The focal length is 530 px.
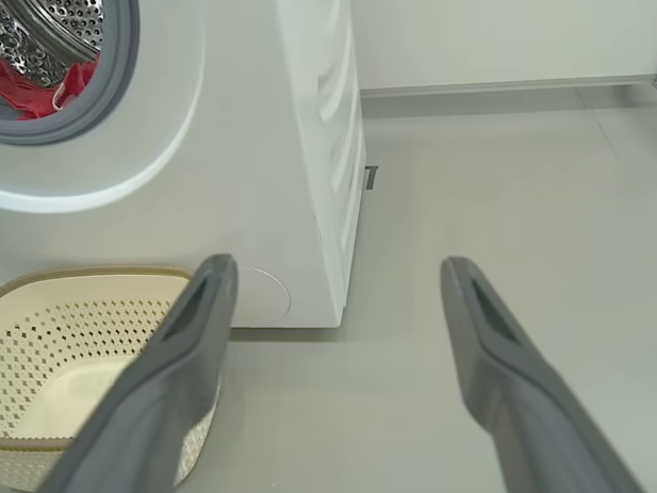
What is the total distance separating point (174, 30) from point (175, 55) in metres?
0.022

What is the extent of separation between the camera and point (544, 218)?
83.8 cm

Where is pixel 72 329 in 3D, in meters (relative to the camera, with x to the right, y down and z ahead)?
(-0.331, 0.107, 0.662)

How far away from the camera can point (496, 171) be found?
96.3cm

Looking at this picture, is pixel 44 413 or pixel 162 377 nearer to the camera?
pixel 162 377

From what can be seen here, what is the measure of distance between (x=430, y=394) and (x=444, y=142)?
24.58 inches

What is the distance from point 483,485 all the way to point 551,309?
0.271m

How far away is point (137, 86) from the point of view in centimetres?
50.4

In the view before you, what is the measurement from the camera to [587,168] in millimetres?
937

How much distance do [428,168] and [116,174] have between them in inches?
24.06

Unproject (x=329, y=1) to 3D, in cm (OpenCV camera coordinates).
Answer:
(0.0, -29.5, 63.8)

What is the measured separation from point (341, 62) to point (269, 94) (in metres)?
0.267

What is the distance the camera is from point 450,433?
1.830ft

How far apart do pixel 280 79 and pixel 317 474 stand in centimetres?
39.4

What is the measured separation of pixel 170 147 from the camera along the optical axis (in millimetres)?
523

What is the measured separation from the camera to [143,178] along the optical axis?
550 mm

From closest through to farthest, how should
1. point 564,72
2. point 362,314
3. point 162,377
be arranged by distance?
1. point 162,377
2. point 362,314
3. point 564,72

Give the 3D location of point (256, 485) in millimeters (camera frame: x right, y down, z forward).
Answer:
(-77, 249, 535)

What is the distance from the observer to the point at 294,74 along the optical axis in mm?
466

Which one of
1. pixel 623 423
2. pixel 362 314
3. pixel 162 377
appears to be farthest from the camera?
pixel 362 314

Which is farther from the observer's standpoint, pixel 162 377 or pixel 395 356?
pixel 395 356

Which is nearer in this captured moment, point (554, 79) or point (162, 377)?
point (162, 377)

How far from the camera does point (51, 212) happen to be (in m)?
0.584
